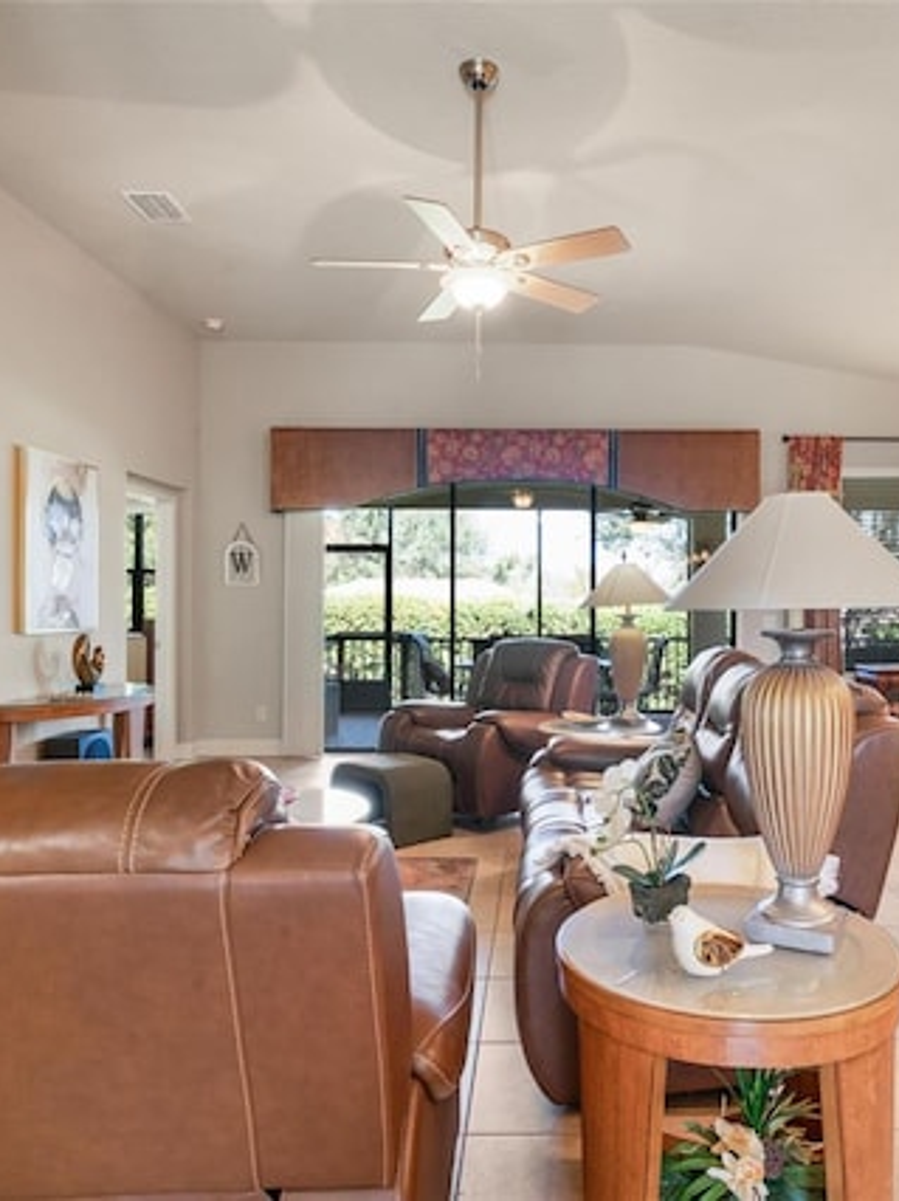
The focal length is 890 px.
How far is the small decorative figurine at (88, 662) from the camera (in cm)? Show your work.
Edge pixels: (86, 633), (86, 692)
Real size ≈ 32.3 cm
Size in pixels = 692 - 633 = 59 px
Distance = focal length * real size / size in pixels = 890 * 32.3 / 59 = 487.2 cm
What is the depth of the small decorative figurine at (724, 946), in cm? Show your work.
Edge pixels: (673, 910), (768, 955)
Real size ≈ 18.2 cm
Size in pixels = sqrt((768 - 673)^2 + (955 - 910)^2) = 105 px
Distance = focal length * real size / size in pixels = 890 * 18.2 / 105 = 154.3 cm
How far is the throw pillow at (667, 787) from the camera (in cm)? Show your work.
Edge pixels: (672, 732), (672, 833)
Real size ≈ 24.3 cm
Size in pixels = 833 - 732 = 101 px
Distance = focal length * real size / size in pixels = 890 * 24.3 / 101 = 214.1 cm
